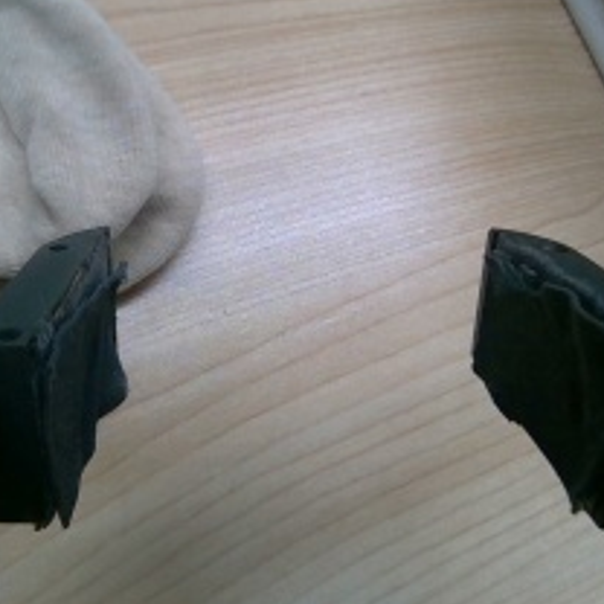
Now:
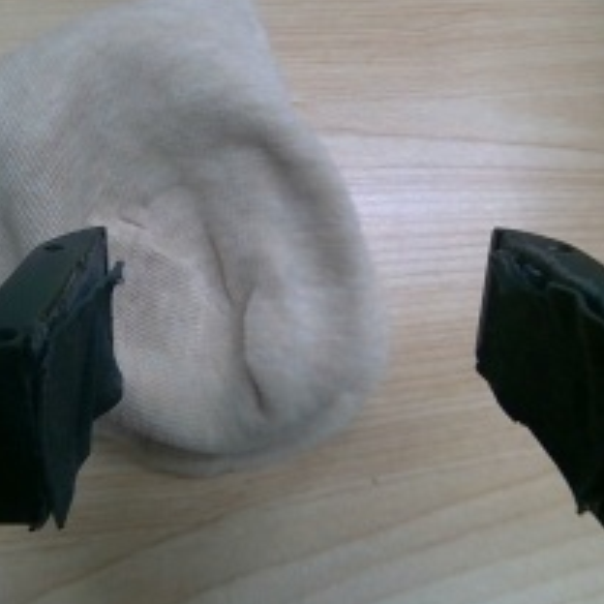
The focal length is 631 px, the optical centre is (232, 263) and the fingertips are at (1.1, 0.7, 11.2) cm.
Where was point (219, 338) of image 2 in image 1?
[15, 179]
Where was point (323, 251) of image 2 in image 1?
[100, 85]
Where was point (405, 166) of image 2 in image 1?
[204, 32]
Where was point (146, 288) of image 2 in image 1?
out of view
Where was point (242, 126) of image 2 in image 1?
out of view
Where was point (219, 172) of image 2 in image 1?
out of view
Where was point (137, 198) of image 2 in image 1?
out of view
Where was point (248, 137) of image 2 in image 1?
out of view
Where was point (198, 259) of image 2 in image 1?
out of view
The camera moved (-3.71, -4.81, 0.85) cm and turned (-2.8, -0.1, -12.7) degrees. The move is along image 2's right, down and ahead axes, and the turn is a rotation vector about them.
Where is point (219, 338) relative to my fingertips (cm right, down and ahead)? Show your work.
Match in image 1: (15, 179)
Lens distortion: small
Without the rotation = (15, 179) rotated by (2.8, 0.1, 12.7) degrees = (42, 102)
Shift in y = 102 - 338 = -236 px
Pixels from centre = 102 - 263 = -161 px
Depth = (focal length × move down - pixels from centre × move ahead) / shift = (631 × (-4.81) - (-161) × 0.85) / (-236) = (-3035.11 - (-136.85)) / (-236) = -2898.26 / (-236) = 12.3 cm
Right of the camera = (x - centre x) × depth / focal length = (219 - 232) × 12.3 / 631 = -0.3 cm
Down from the camera = (y - centre y) × depth / focal length = (338 - 263) × 12.3 / 631 = 1.5 cm
From the fingertips = (right, down, depth) - fingertips = (-0.3, 1.5, 12.3) - (1.1, 0.7, 11.2) = (-1.4, 0.8, 1.1) cm
Would closing now pinch that exact spot? maybe
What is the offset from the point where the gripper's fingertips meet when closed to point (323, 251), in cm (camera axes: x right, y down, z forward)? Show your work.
Match in image 1: (100, 85)
Lens distortion: small
Without the rotation = (100, 85) rotated by (2.8, 0.1, 12.7) degrees = (145, 26)
Shift in y = 26 - 251 = -225 px
Pixels from centre = 26 - 263 = -237 px
Depth = (focal length × move down - pixels from centre × move ahead) / shift = (631 × (-4.81) - (-237) × 0.85) / (-225) = (-3035.11 - (-201.45)) / (-225) = -2833.66 / (-225) = 12.6 cm
Right of the camera = (x - centre x) × depth / focal length = (323 - 232) × 12.6 / 631 = 1.8 cm
Down from the camera = (y - centre y) × depth / focal length = (251 - 263) × 12.6 / 631 = -0.2 cm
From the fingertips = (right, down, depth) - fingertips = (1.8, -0.2, 12.6) - (1.1, 0.7, 11.2) = (0.7, -0.9, 1.4) cm
Would closing now pinch that exact spot? no
